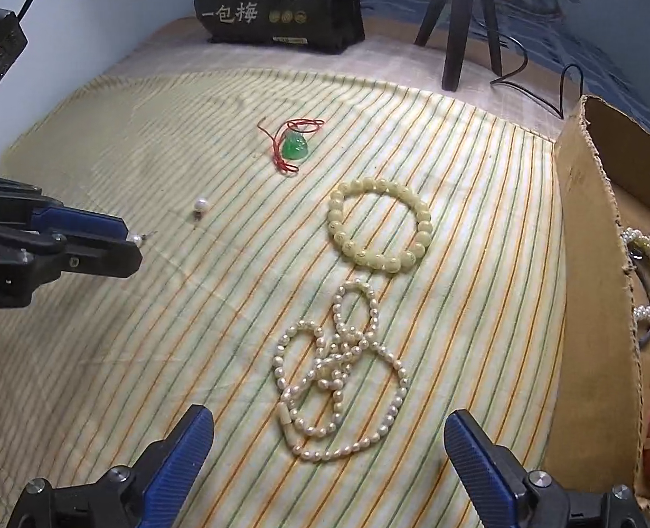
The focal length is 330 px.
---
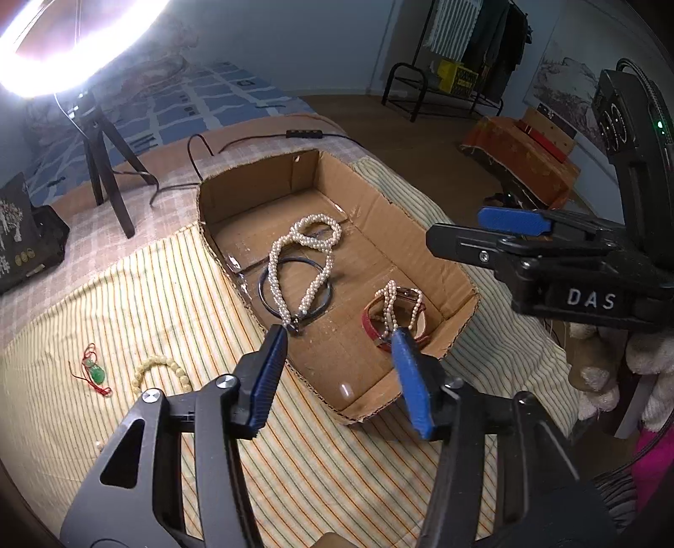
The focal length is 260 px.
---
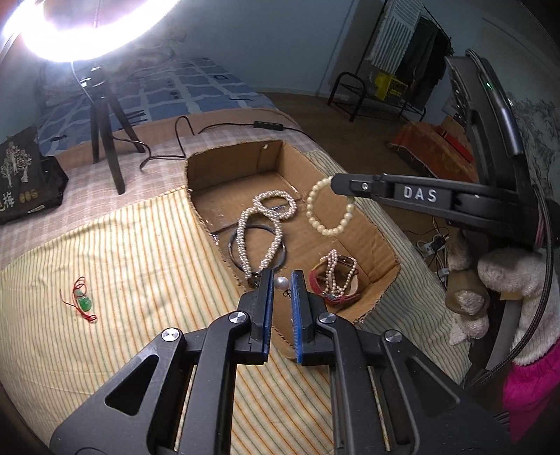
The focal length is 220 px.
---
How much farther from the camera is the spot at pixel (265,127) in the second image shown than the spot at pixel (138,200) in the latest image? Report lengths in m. 0.189 metres
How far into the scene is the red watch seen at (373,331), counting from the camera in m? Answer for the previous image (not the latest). Around 0.223 metres
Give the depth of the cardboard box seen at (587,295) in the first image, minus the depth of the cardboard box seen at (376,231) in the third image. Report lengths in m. -0.139 metres
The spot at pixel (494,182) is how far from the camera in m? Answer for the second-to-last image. Around 1.247 metres
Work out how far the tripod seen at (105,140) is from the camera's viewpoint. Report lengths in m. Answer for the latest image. Around 0.226 metres
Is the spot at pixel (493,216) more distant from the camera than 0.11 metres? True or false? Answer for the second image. True
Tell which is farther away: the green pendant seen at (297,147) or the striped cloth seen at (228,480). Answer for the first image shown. The green pendant
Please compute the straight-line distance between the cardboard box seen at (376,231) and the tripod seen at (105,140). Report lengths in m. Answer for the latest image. Around 0.404 metres
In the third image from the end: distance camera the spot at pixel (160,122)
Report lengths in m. Around 0.251 metres
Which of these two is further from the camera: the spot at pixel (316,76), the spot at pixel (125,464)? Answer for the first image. The spot at pixel (316,76)
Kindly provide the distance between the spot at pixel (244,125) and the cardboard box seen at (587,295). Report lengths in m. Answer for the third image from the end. Around 0.245 metres
